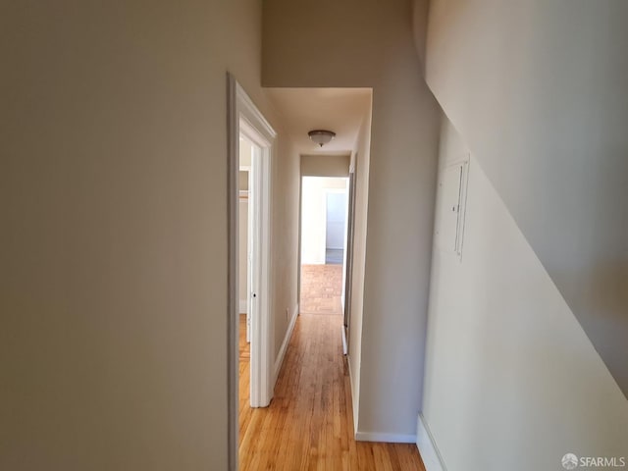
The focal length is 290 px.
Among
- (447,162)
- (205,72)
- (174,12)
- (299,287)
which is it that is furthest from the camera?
(299,287)

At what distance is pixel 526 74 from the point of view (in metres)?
0.77

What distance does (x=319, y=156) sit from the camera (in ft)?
13.8

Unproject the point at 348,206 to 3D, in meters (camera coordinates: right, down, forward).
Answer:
(0.41, -0.34, 3.43)

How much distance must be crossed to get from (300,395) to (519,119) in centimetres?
241

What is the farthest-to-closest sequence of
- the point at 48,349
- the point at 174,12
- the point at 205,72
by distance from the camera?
the point at 205,72 > the point at 174,12 > the point at 48,349

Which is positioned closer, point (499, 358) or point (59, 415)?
point (59, 415)

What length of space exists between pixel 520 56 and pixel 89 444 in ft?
4.41

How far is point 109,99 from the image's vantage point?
1.91 ft

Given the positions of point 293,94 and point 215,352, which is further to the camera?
point 293,94

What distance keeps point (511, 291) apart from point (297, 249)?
119 inches

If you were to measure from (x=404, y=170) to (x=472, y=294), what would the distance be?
0.80 meters

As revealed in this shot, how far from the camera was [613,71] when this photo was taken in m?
0.55

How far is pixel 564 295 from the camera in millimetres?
655

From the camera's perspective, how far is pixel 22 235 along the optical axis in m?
0.43

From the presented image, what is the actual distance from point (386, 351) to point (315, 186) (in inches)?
245

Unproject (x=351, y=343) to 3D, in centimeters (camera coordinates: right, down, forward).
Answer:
(34, 97, 265)

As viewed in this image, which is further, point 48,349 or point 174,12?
point 174,12

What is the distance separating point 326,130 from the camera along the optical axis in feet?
8.66

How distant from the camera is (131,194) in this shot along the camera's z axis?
2.16 ft

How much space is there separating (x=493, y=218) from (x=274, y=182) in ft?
4.80

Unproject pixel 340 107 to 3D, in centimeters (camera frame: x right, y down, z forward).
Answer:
(18, -88, 202)

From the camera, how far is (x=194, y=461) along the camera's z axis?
1.03 metres
